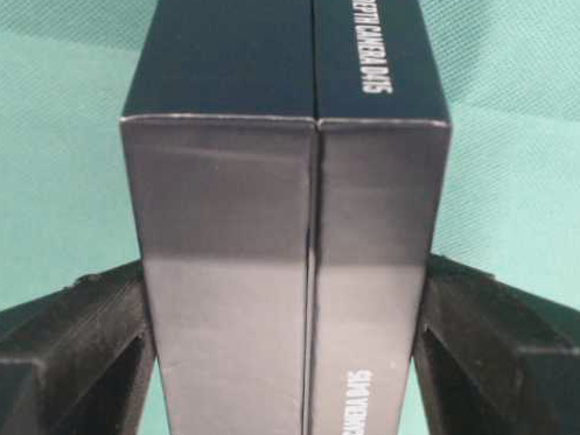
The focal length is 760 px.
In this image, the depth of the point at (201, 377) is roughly 14 cm.
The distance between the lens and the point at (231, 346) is 13 cm.
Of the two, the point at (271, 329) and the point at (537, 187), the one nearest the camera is the point at (271, 329).
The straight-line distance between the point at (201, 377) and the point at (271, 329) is 2 cm.
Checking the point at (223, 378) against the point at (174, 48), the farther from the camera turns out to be the point at (223, 378).
